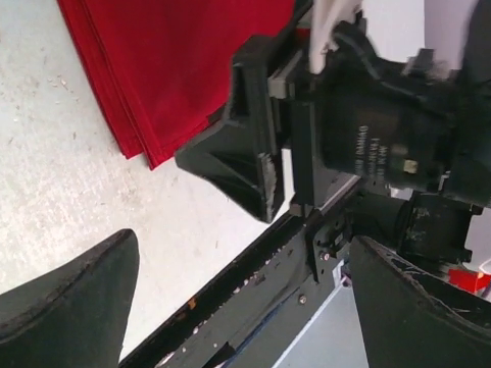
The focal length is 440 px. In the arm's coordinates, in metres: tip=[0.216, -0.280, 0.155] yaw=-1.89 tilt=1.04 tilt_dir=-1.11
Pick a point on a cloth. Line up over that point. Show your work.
Cloth: pixel (164, 7)
Spot straight below the gripper: (37, 187)
Error right in the picture: about 0.092 m
Error up in the picture: about 0.105 m
Picture right, in the arm's axes = (cos(yaw), sin(yaw)) = (cos(-1.89), sin(-1.89)) = (-0.314, -0.949)
Picture up, in the arm's axes = (-sin(yaw), cos(yaw)) = (0.949, -0.314)
Move = error right * picture right + error up * picture up = 0.092 * (-0.314, -0.949) + 0.105 * (0.949, -0.314) = (0.071, -0.120) m
New position = tip + move = (0.216, -0.280) + (0.071, -0.120) = (0.287, -0.400) m
Length of the move = sqrt(0.071^2 + (-0.120)^2) = 0.139 m
Lined up to begin with (within 0.02 m)? 0.139 >= 0.02, so no
